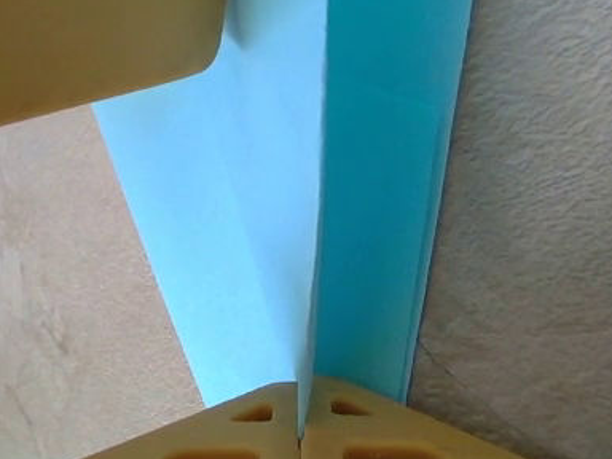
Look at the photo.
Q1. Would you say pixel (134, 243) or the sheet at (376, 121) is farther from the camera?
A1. Pixel (134, 243)

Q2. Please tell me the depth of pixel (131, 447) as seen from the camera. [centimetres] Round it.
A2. About 7 cm

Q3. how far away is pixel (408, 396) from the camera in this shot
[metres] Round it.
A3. About 0.09 m

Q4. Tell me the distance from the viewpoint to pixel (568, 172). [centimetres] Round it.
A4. About 7 cm

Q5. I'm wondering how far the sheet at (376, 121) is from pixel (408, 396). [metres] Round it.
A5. About 0.04 m

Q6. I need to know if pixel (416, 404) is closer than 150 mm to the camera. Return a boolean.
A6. True

